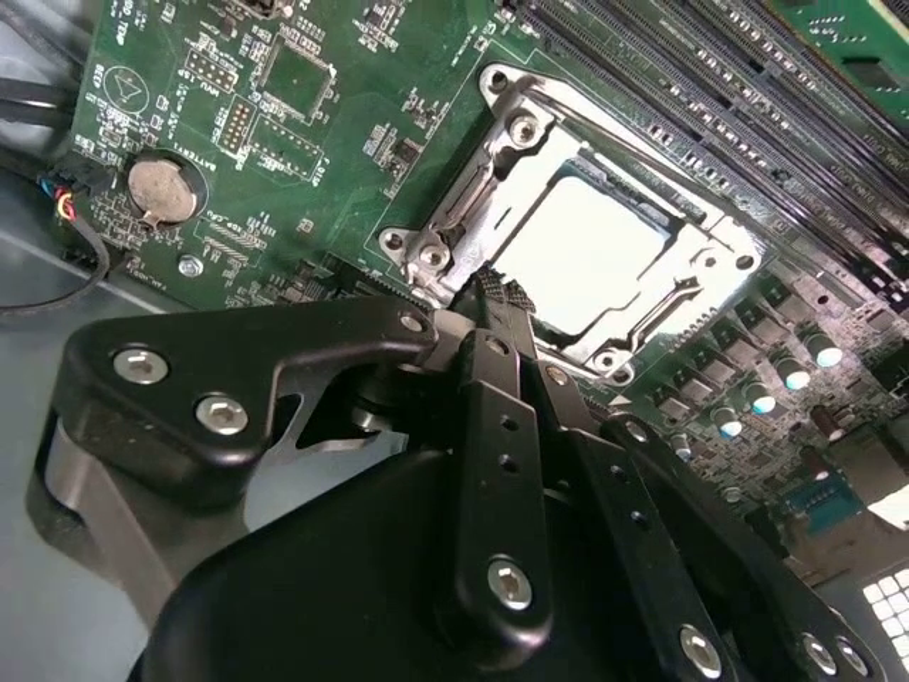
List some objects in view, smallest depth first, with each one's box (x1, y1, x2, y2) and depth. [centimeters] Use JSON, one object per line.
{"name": "green motherboard", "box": [72, 0, 909, 504], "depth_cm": 15.9}
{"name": "black cable", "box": [0, 77, 78, 112], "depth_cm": 16.7}
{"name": "black cable", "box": [0, 99, 72, 131], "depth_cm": 16.9}
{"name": "black cable", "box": [0, 216, 111, 320], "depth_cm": 17.1}
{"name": "silver capacitor", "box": [805, 332, 844, 368], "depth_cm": 18.2}
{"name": "silver capacitor", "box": [774, 357, 811, 391], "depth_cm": 18.9}
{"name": "silver capacitor", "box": [743, 382, 777, 416], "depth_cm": 19.6}
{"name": "silver capacitor", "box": [810, 405, 845, 442], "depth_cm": 20.1}
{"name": "silver capacitor", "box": [712, 408, 744, 439], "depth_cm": 20.3}
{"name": "silver capacitor", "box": [670, 433, 693, 463], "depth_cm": 21.5}
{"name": "silver capacitor", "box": [798, 446, 831, 482], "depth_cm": 21.5}

